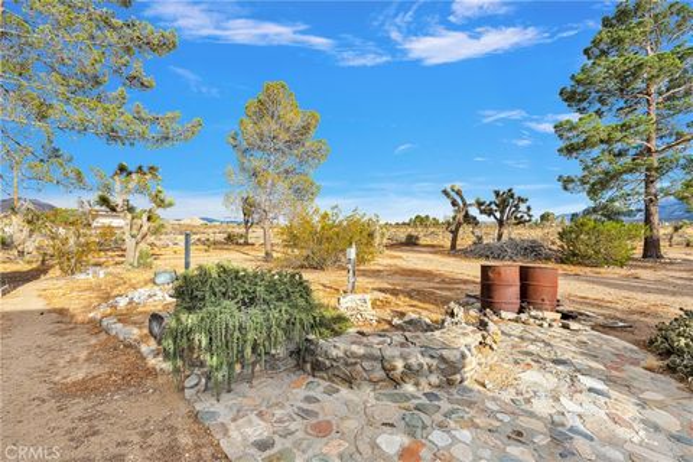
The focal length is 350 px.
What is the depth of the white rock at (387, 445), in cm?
277.7
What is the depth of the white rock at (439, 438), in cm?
281.2
